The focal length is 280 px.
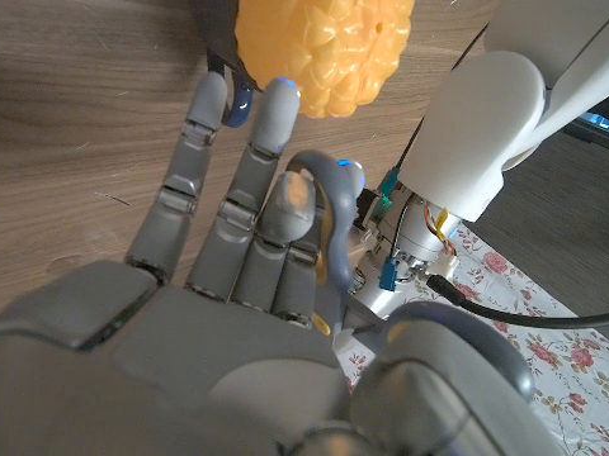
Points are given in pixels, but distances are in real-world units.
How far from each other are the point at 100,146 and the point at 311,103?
22.0cm

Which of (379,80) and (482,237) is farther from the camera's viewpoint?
(482,237)

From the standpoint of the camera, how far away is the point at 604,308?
1.67 metres

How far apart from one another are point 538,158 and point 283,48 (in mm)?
2072

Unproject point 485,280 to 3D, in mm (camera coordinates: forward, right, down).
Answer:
(1114, 654, 181)

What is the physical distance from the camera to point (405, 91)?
0.50 m

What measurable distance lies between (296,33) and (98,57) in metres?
0.19

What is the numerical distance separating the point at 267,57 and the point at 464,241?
1.29 meters

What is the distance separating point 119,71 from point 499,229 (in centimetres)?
217.6

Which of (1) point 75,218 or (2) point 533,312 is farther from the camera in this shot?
(2) point 533,312

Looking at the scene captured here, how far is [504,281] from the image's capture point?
1.13m

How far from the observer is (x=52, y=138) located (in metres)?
0.22

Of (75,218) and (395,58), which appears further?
(75,218)

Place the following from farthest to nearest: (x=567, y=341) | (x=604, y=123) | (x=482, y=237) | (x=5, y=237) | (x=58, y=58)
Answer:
(x=482, y=237)
(x=604, y=123)
(x=567, y=341)
(x=5, y=237)
(x=58, y=58)

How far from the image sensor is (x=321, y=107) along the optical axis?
0.16 m

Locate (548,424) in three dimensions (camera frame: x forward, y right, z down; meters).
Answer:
(0.781, 0.614, 0.466)

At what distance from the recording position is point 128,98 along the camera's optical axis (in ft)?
0.80

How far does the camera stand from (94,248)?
30.6cm

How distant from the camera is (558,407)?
82.6 centimetres

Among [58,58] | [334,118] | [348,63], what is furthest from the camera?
[334,118]

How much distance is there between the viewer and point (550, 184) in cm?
172.3

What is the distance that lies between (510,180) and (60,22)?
216.5 centimetres

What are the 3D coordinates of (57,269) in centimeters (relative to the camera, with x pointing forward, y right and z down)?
(29.2, -28.3, 4.4)
